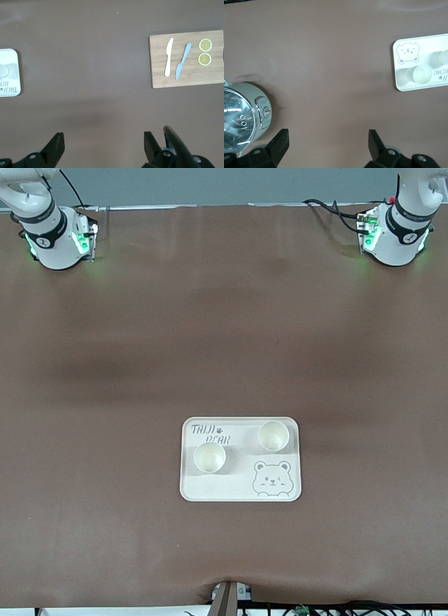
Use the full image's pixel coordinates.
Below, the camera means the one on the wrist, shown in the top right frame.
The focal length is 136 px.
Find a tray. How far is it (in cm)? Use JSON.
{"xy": [403, 85], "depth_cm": 59.2}
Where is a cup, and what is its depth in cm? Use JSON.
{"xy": [422, 74], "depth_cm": 51.7}
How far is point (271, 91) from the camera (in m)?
0.582
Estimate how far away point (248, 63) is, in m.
0.568
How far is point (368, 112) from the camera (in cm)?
60.5
